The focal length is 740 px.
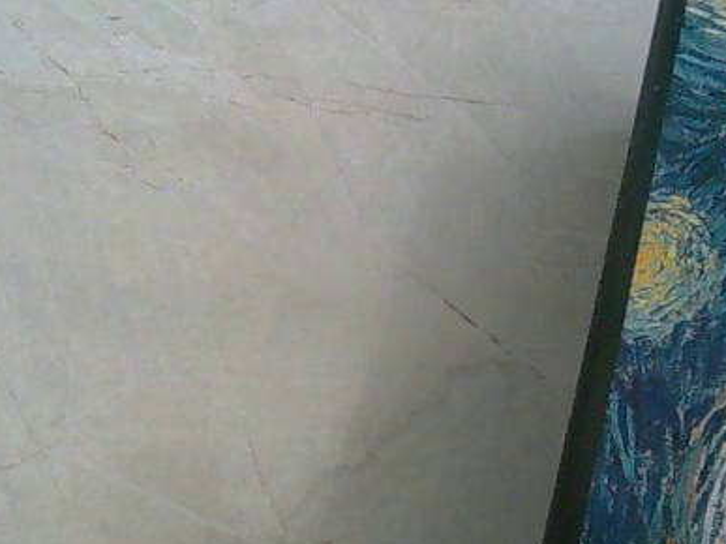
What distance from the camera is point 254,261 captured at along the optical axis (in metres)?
0.171

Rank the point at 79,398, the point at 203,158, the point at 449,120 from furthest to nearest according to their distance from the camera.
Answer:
1. the point at 449,120
2. the point at 203,158
3. the point at 79,398

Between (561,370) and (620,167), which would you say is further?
(620,167)

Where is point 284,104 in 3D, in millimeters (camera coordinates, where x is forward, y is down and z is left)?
(184, -40, 19)

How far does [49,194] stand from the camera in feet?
0.533

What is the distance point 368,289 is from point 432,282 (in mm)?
17

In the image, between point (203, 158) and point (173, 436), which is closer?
point (173, 436)

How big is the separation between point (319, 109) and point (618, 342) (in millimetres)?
108

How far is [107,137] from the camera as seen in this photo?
170 millimetres

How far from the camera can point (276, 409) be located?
16.2 centimetres

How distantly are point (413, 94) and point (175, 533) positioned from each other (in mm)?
122

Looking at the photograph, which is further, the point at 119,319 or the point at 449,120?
the point at 449,120

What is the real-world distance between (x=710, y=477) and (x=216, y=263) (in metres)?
0.112

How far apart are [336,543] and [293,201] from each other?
0.079m

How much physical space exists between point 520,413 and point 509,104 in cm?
8.3

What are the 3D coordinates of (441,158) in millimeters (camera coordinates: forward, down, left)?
(192, -29, -20)

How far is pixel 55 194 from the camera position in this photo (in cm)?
16.3

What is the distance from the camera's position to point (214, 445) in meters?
0.156

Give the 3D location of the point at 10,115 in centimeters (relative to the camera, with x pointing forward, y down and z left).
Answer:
(16.5, -3.4, 7.7)

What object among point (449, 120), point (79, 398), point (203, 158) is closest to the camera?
point (79, 398)

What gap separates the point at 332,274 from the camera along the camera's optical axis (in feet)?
0.574

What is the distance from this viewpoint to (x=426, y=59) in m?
0.199

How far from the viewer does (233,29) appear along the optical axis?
18.6cm
